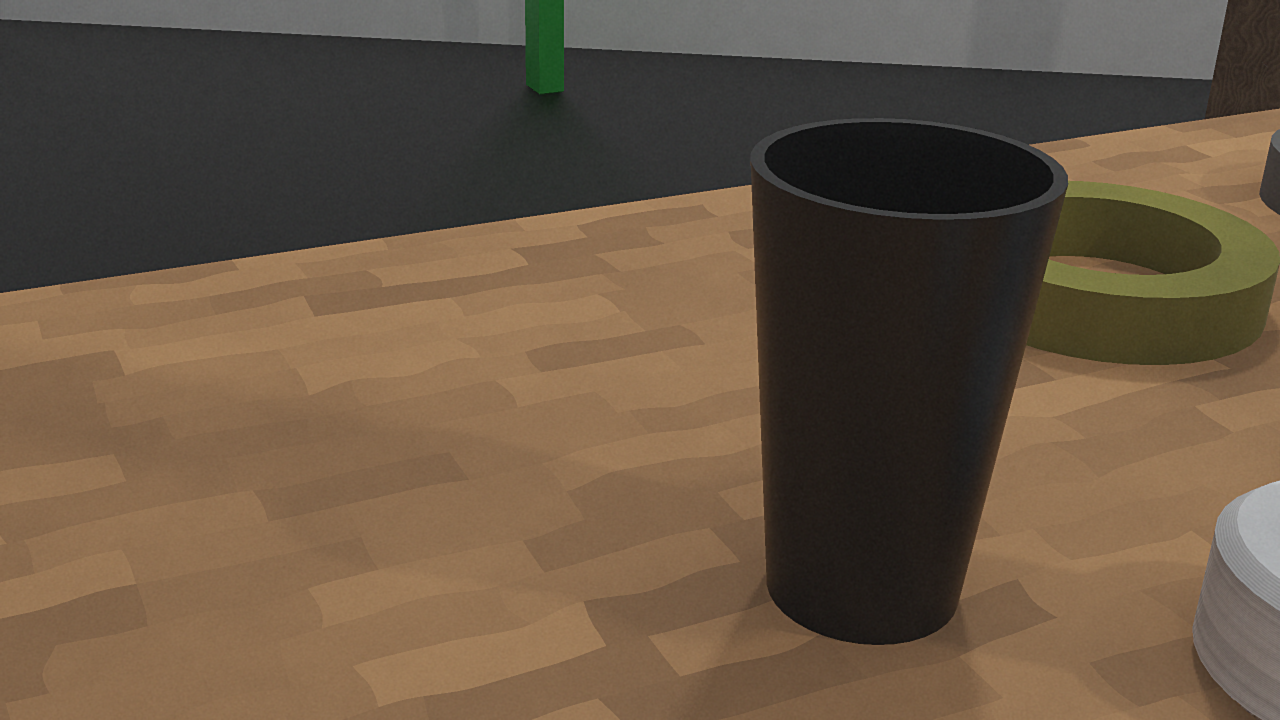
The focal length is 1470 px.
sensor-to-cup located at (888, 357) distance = 1.0 feet.
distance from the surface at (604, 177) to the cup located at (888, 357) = 8.5 feet.
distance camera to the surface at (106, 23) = 12.7 feet.
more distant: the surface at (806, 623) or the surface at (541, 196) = The surface at (541, 196).
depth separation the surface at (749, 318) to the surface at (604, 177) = 7.7 feet.
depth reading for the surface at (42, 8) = 12.7 feet.
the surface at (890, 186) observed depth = 1.1 feet.
